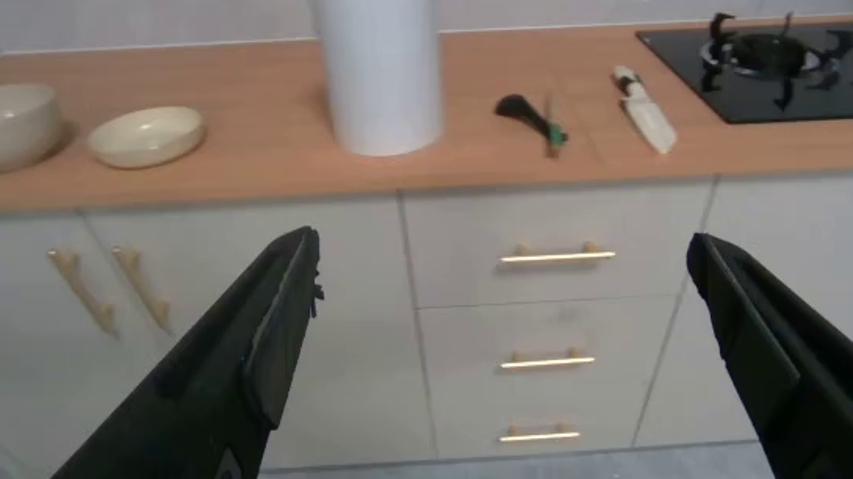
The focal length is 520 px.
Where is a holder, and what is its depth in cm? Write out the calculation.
Location: (376, 60)
Endpoints: (326, 69), (438, 60)
Span in pixels = sqrt((438 - 326)^2 + (69 - 60)^2) = 112 px
Real span: about 12.4 cm
Distance from the camera = focal length * real span / span in pixels = 520 * 12.4 / 112 = 57.6 cm
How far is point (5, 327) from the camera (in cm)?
71.1
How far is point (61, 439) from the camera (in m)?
0.916
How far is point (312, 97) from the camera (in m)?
0.764
